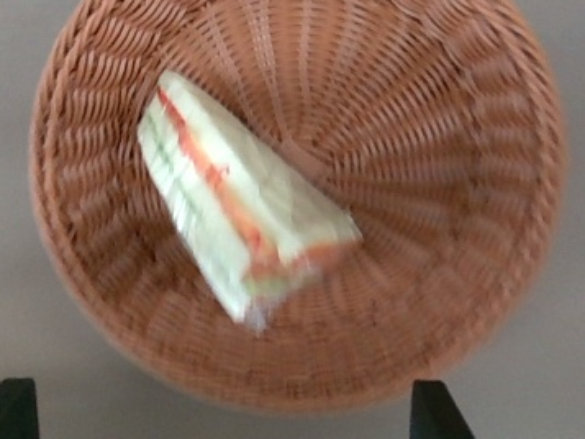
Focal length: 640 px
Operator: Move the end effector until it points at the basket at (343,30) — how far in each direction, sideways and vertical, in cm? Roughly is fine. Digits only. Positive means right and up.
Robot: [5, 11]
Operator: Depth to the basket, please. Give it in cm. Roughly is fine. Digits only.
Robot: 37
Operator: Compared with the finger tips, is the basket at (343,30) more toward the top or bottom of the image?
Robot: top
